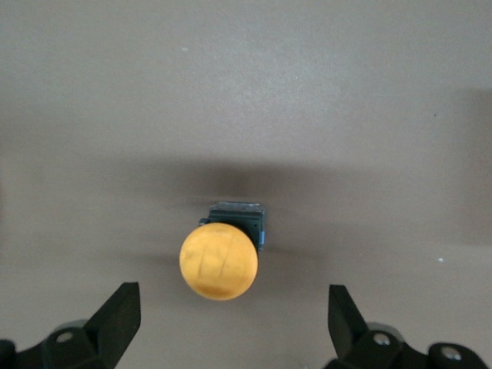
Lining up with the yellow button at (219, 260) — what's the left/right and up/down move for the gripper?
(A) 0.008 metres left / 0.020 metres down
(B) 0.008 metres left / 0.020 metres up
(B)
